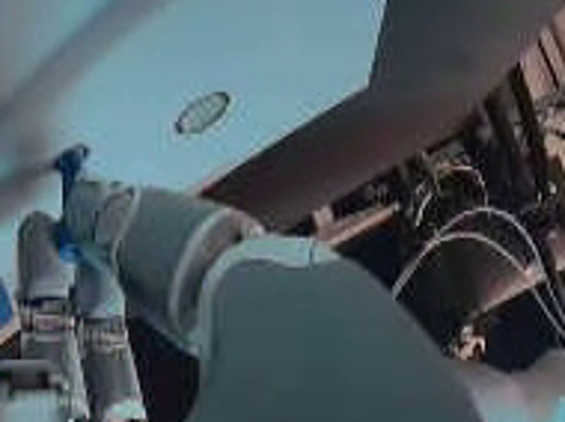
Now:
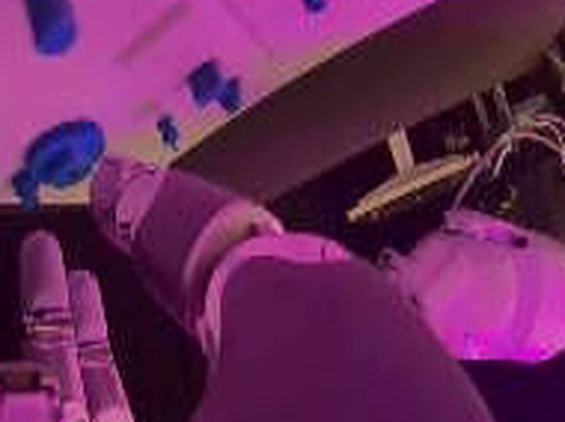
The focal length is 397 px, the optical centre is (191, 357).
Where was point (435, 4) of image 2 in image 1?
[338, 106]
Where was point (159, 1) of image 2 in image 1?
out of view
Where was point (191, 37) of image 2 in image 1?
out of view
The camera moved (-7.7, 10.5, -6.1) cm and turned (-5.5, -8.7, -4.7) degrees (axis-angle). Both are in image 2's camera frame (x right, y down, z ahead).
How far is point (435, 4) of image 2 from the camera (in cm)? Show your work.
In image 1: (338, 106)
Lens distortion: too large to triangulate
Estimated depth ≈ 24.3 cm
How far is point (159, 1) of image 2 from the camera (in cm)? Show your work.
In image 1: out of view, so can't triangulate
Estimated depth ≈ 17.0 cm
